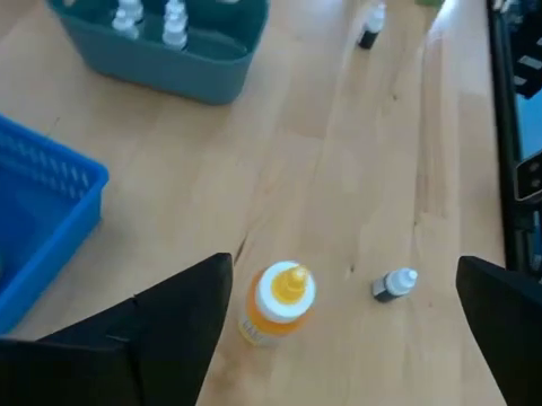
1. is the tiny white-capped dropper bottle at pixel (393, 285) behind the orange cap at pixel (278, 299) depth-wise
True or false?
True.
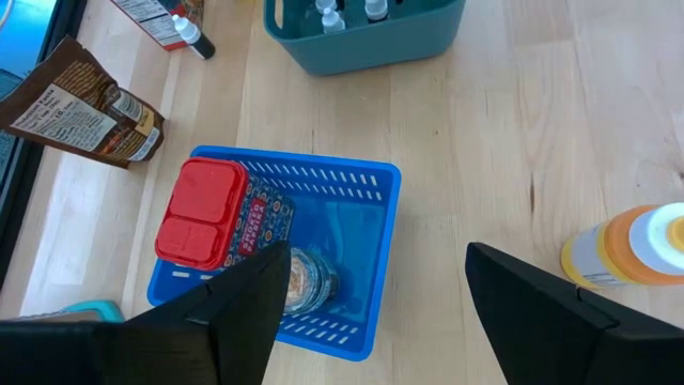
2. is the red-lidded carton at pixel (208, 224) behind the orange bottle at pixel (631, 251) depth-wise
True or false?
True.
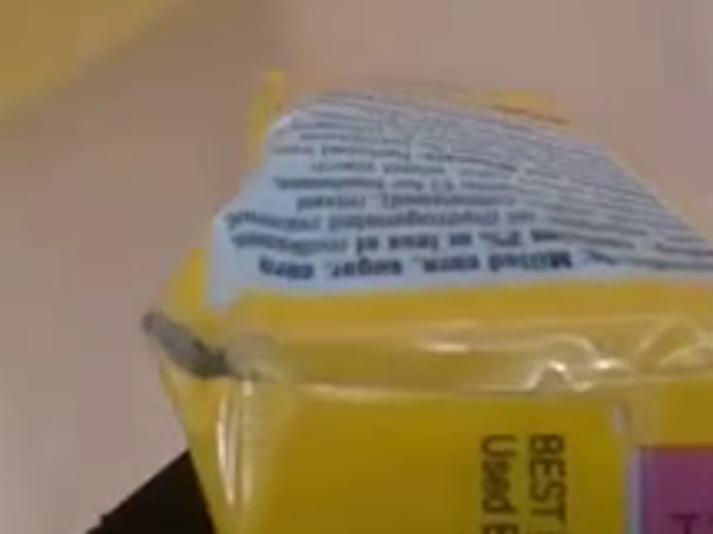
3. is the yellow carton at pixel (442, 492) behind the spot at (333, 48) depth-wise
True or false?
False.
